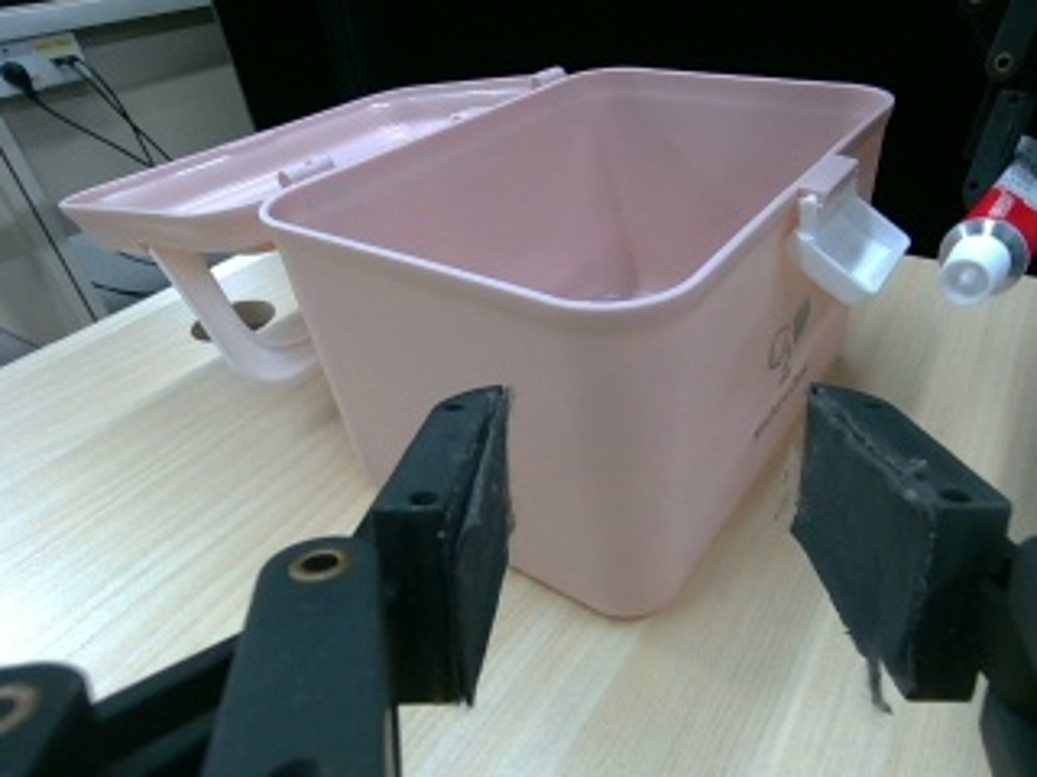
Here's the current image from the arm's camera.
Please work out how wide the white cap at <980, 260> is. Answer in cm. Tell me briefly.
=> The white cap at <980, 260> measures 1.6 centimetres across.
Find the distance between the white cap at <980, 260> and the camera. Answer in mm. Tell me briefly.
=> The estimated depth of the white cap at <980, 260> from the camera is 176 millimetres.
